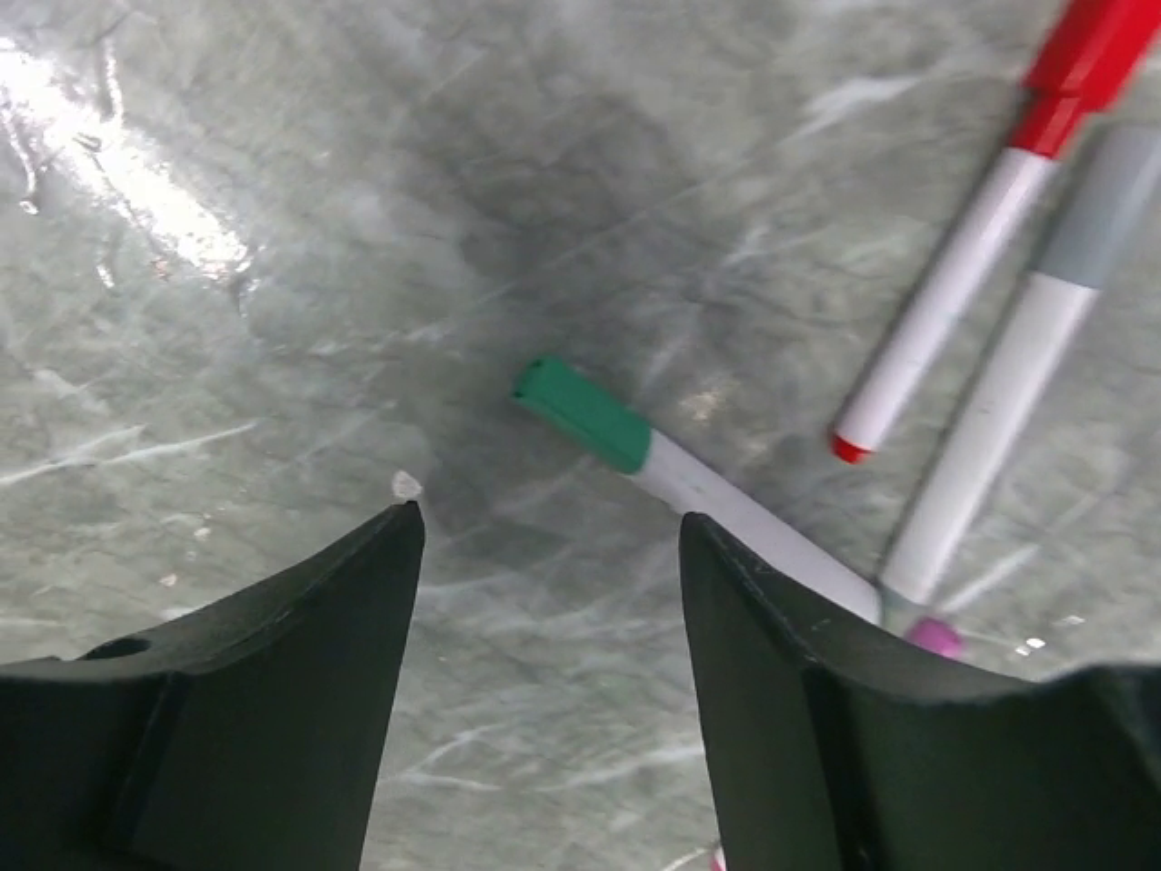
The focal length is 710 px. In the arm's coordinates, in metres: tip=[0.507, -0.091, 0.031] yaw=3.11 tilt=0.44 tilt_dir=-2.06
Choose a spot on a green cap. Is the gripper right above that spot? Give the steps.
Green cap: at (554, 391)
Spot straight below the gripper: (539, 486)
Offset right in the picture ~ 0.003 m
Offset up in the picture ~ 0.026 m
Picture right, in the arm's axes = (cos(yaw), sin(yaw)) = (cos(3.11), sin(3.11)) = (-1.000, 0.032)
Picture up, in the arm's axes = (-sin(yaw), cos(yaw)) = (-0.032, -1.000)
Move = offset right * picture right + offset up * picture up = 0.003 * (-1.000, 0.032) + 0.026 * (-0.032, -1.000) = (-0.004, -0.026) m
Target = tip + move = (0.507, -0.091) + (-0.004, -0.026) = (0.503, -0.117) m
Length of the move = sqrt((-0.004)**2 + (-0.026)**2) = 0.026 m
Lined up (within 0.02 m)? 0.026 >= 0.02, so no
